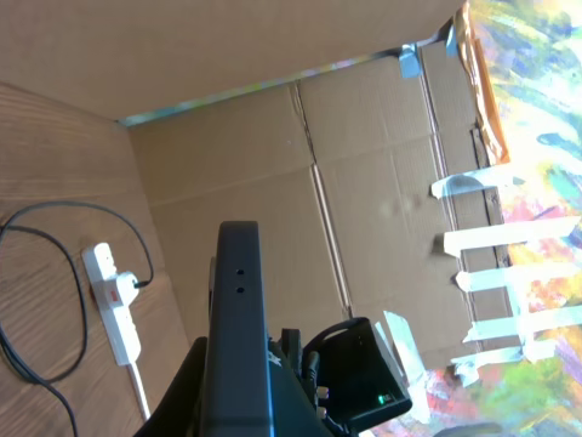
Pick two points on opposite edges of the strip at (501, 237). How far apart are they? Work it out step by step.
Actual size ≈ 31.1 cm
Edges: (444, 245), (574, 227)
Size in pixels = √((574 − 444)² + (245 − 227)²) = 131 px
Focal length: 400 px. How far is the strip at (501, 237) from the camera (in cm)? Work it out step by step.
Distance from the camera = focal length × actual size / size in pixels = 400 × 31.1 / 131 = 95.0 cm
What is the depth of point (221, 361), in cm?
7.2
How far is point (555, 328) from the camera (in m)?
0.983
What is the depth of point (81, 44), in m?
0.495
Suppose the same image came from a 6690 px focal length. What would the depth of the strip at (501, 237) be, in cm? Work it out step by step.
Distance from the camera = focal length × actual size / size in pixels = 6690 × 31.1 / 131 = 1588.2 cm
